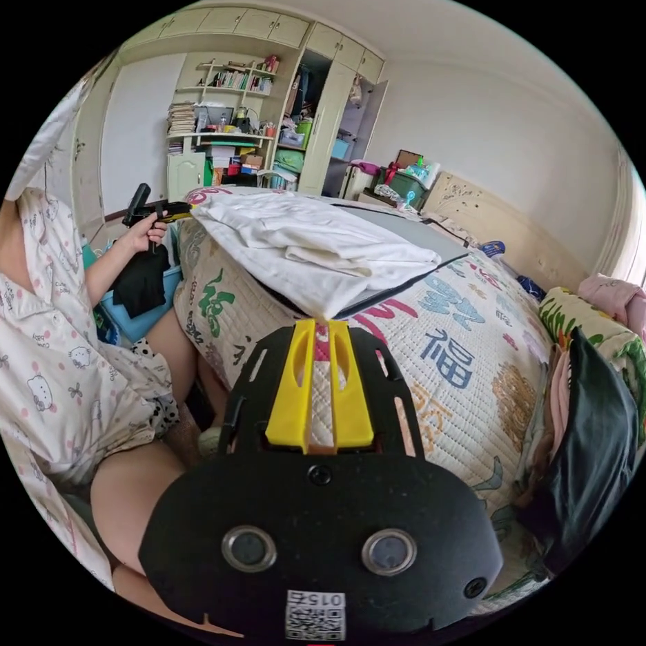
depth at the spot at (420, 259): 50.6 centimeters
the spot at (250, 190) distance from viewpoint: 93.4 centimeters
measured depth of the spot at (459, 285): 58.5 centimeters
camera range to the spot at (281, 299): 29.1 centimeters
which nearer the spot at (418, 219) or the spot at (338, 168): The spot at (418, 219)
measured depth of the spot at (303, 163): 283.8 centimeters
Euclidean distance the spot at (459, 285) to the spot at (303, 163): 362.0 centimeters
